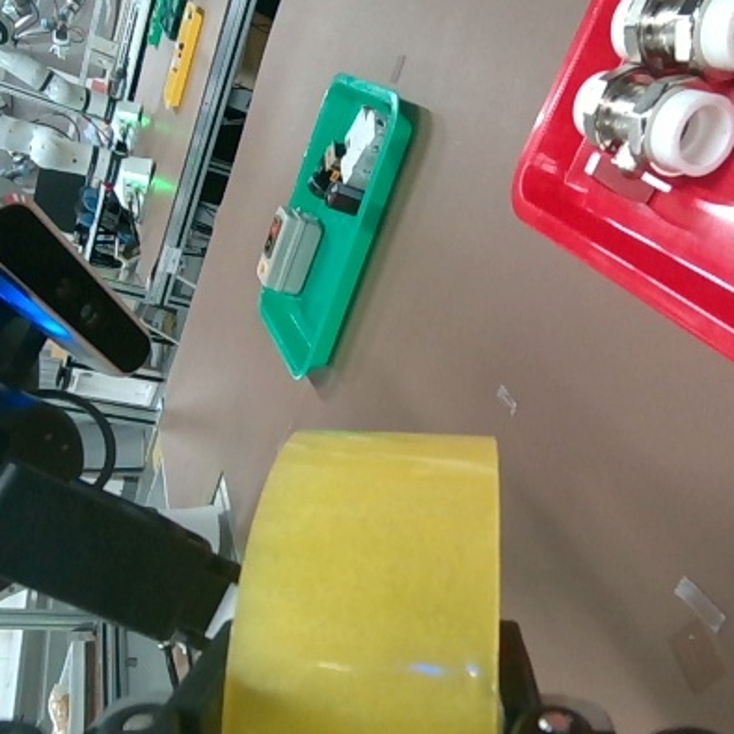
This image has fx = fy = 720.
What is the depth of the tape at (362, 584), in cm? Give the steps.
Physical span ≈ 5.1 cm
Opposite edges: (230, 637), (498, 637)
Span in the image = 498 - 230 = 268 px
Distance = focal length × physical span / span in the image = 720 × 5.1 / 268 = 13.7 cm
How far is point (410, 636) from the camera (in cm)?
13.6
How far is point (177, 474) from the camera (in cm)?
140.7
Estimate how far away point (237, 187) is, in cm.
140.6
